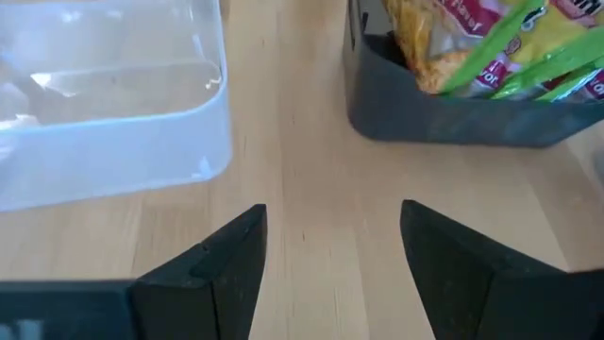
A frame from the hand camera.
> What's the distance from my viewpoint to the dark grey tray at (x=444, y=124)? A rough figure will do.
Close to 0.22m.
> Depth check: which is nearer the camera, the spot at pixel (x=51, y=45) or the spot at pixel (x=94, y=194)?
The spot at pixel (x=94, y=194) is in front.
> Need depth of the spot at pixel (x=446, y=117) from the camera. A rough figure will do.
Looks like 0.21m.
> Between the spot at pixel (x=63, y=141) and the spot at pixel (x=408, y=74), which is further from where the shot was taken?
The spot at pixel (x=408, y=74), by depth.
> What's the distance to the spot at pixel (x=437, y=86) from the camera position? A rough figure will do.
Maybe 0.19m.
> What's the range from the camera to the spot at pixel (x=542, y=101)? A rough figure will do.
Roughly 0.20m.
